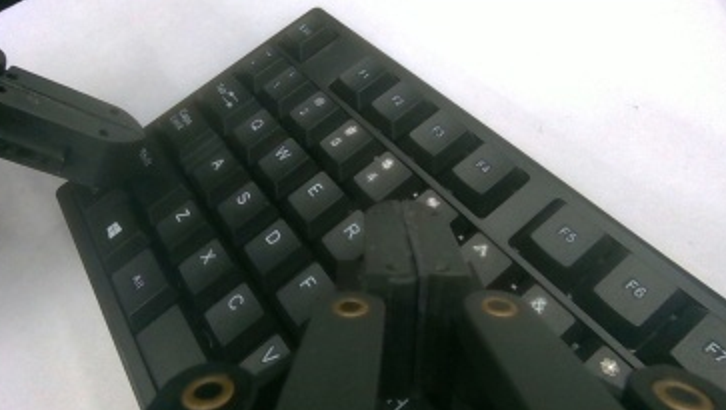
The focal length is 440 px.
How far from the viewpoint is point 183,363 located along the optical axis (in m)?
0.12

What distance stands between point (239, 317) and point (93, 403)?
0.06 meters

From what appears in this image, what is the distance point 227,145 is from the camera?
6.16 inches

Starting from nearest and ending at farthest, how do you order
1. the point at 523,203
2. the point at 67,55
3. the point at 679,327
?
the point at 679,327 < the point at 523,203 < the point at 67,55

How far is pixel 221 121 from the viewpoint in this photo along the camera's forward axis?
158 mm

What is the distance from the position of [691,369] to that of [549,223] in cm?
4.2

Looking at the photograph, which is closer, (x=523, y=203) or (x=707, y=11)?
(x=523, y=203)

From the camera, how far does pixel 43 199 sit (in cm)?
18.2

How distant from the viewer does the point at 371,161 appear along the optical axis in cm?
13.5

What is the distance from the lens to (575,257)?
10.6 cm

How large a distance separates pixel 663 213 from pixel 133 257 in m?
0.16

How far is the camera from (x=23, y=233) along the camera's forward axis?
17.4 centimetres

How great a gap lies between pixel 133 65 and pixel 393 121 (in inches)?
6.16

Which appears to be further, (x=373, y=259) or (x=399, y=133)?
(x=399, y=133)

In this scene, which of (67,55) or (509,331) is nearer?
(509,331)

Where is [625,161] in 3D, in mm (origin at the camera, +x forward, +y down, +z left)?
(142, -14, -86)

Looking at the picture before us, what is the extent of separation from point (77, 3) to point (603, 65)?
0.29 m

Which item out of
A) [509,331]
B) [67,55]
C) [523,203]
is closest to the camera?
[509,331]

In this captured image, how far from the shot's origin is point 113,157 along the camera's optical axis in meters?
0.14

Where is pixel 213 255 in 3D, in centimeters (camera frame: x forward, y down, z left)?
(13.0, 1.5, 4.5)

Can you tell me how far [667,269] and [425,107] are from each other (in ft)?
0.26

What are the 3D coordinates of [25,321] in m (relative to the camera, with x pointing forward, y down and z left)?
(0.153, 0.041, 0.121)

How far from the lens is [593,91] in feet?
0.52
